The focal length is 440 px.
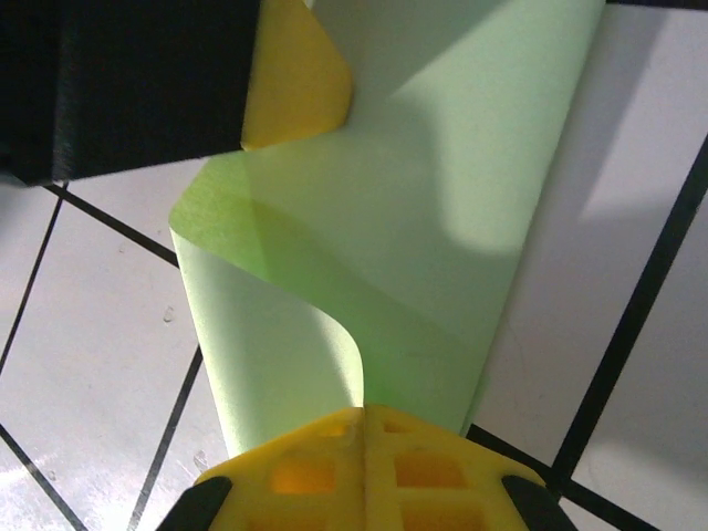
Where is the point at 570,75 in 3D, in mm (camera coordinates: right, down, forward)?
(48, -43, 96)

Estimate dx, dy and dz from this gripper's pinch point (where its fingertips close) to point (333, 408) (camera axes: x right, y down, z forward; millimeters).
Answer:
(-7, 0, 15)

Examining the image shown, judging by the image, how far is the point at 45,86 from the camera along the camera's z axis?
6.1cm

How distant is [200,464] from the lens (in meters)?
0.130

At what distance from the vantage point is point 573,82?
0.096 meters

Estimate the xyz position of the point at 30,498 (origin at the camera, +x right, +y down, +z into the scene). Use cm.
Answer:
(-12.3, 8.7, 16.5)

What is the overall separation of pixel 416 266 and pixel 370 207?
0.020m

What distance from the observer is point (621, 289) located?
87 mm

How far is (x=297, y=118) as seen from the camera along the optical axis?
100 mm

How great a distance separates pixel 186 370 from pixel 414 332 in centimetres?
7.6

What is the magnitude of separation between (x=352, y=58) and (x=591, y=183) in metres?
0.072

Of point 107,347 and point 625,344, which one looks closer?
point 625,344

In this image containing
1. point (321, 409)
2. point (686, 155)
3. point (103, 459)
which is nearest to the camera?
point (686, 155)

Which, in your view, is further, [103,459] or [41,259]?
[41,259]

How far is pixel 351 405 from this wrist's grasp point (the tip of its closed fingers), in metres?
0.013

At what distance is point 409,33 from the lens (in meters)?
0.114

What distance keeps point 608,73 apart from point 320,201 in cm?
7.3

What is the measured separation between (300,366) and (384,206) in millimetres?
47

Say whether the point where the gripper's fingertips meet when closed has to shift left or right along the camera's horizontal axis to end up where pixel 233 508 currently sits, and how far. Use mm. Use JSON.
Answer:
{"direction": "left", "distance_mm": 18}

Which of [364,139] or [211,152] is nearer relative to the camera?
[211,152]

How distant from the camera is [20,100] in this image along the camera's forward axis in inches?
2.37

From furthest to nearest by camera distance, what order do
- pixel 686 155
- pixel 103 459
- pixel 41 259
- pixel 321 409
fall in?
pixel 41 259, pixel 103 459, pixel 321 409, pixel 686 155

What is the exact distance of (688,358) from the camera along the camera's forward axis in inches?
3.20

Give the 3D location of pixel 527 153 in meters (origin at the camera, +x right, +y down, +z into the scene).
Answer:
(0.039, -0.026, 0.098)

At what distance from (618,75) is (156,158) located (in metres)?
0.097

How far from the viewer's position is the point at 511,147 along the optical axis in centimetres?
10.0

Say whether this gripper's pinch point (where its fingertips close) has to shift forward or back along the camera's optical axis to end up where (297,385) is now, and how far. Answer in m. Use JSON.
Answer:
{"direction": "forward", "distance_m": 0.021}
